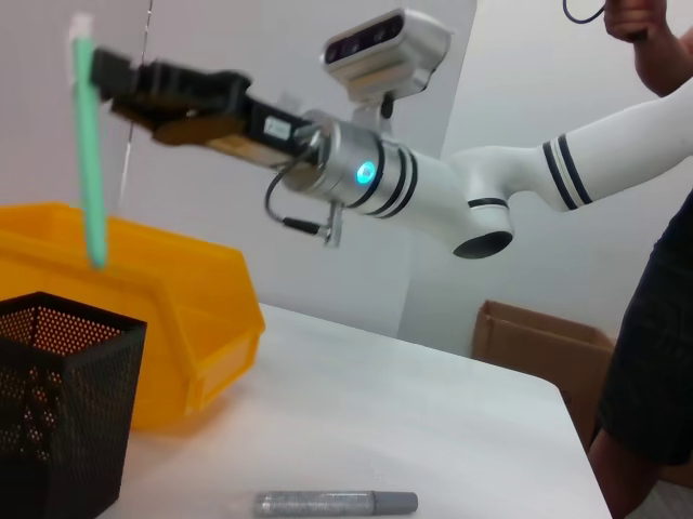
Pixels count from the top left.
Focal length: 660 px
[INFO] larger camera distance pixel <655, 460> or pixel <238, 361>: Pixel <655, 460>
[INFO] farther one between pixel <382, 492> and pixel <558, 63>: Pixel <558, 63>
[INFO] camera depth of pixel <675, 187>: 2.69 metres
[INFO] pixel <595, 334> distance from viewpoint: 2.79 metres
